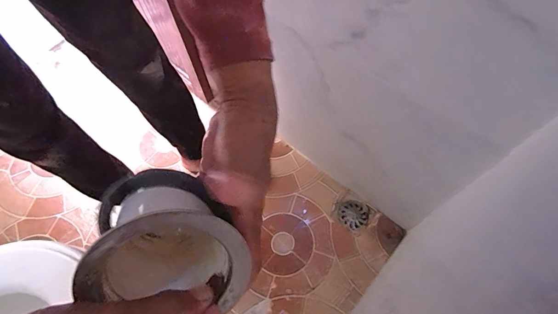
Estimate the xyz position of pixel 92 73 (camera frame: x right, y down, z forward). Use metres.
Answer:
(-0.708, -0.316, 1.251)

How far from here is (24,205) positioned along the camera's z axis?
968 mm

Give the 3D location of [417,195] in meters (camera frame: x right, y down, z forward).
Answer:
(0.302, 0.085, 0.719)

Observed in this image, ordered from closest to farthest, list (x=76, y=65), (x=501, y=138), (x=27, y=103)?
(x=501, y=138) → (x=27, y=103) → (x=76, y=65)

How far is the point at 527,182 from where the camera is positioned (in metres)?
0.49

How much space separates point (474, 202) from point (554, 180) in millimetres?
166

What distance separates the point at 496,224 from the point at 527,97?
265mm

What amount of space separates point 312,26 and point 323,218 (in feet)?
1.81

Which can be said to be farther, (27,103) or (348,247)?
(348,247)

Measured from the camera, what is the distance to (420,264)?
76.5 centimetres

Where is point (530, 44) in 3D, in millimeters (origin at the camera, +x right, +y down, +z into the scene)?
(277, -124, 365)

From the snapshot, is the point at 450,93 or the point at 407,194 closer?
the point at 450,93

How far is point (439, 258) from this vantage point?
0.72 metres

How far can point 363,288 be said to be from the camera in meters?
0.84

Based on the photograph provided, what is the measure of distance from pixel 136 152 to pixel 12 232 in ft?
1.64

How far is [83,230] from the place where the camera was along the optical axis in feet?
3.08

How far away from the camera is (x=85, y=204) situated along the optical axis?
980 mm

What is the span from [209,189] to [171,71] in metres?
0.60

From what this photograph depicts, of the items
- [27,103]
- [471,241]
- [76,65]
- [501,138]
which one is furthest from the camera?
[76,65]

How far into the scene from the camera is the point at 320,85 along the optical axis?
0.67 meters

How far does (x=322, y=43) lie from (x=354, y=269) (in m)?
0.59

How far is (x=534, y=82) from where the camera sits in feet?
1.28
